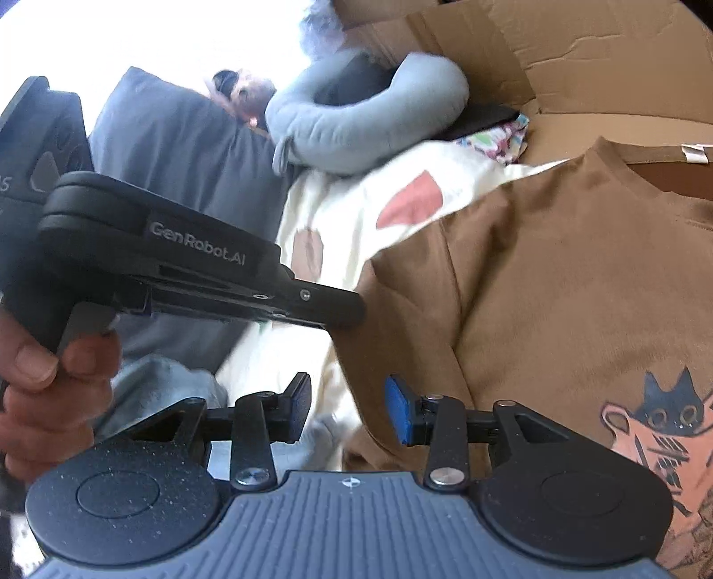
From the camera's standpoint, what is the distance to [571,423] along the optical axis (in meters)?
0.165

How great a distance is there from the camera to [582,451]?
65mm

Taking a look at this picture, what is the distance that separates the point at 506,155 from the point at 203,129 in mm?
482

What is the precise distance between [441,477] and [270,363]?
0.364 m

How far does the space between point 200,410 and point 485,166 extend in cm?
37.5

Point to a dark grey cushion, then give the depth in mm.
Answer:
(178, 156), 455 mm

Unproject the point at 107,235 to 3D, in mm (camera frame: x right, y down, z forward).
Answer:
(-70, -24, 76)

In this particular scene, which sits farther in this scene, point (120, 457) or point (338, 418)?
point (338, 418)

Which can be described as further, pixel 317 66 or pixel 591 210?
pixel 317 66

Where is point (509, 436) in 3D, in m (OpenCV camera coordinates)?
(0.042, 0.031, 0.078)

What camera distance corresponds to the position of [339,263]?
40.0 centimetres

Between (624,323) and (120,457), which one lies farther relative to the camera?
(624,323)

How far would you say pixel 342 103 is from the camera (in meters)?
0.417

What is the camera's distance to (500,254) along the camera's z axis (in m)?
0.269

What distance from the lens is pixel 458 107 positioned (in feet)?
1.228

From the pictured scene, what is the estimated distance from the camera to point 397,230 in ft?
1.165

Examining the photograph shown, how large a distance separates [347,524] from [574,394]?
0.187m

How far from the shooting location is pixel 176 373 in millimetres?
435
